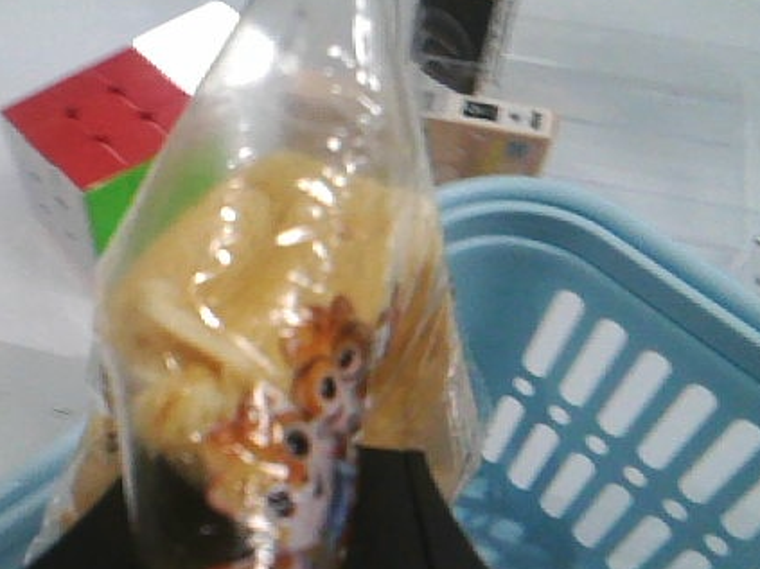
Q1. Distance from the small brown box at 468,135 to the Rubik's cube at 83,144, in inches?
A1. Estimated: 8.2 inches.

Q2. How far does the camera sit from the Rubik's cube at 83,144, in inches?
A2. I'd estimate 18.3 inches.

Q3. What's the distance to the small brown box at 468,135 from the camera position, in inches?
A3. Around 19.2 inches.

